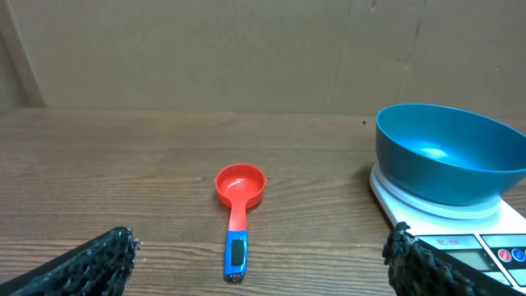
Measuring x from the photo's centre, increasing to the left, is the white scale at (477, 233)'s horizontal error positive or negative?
negative
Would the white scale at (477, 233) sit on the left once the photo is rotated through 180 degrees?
yes
